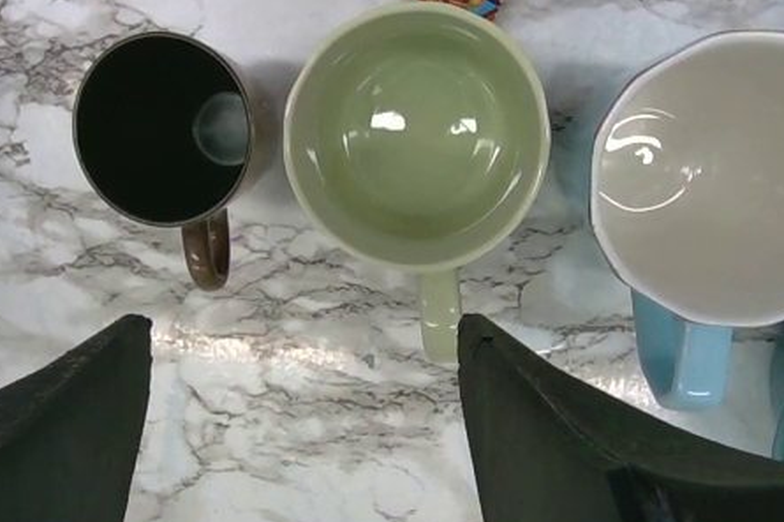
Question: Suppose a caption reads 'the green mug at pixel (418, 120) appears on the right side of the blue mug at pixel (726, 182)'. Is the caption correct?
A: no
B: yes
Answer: A

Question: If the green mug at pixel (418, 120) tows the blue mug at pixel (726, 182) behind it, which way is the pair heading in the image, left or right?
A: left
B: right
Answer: A

